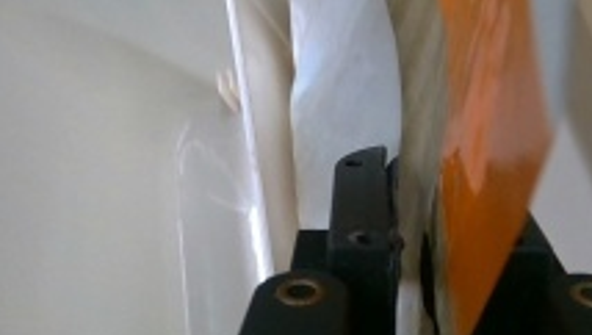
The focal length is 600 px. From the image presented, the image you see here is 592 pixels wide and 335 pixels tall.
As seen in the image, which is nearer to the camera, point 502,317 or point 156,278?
point 502,317

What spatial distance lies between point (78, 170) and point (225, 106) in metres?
0.06

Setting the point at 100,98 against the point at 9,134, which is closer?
the point at 9,134

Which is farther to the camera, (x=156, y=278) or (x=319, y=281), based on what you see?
(x=156, y=278)

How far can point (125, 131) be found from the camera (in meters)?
0.20

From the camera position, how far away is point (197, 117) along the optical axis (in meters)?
0.22

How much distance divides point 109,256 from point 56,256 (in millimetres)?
21

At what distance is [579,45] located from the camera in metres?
0.19

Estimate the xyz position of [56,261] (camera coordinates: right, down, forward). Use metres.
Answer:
(-0.060, 0.024, 0.158)

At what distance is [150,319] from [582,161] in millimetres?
140

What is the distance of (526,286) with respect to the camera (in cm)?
7.1

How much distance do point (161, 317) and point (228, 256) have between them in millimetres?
29

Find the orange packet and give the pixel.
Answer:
[468,29]

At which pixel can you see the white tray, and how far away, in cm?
(45, 164), 16.6 cm

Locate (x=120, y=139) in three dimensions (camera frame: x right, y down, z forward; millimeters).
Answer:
(-56, -9, 201)

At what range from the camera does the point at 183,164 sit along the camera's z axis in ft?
0.72

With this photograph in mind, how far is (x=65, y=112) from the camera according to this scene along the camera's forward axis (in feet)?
0.59

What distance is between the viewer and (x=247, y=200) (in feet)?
0.69

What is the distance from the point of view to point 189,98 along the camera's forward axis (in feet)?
0.72
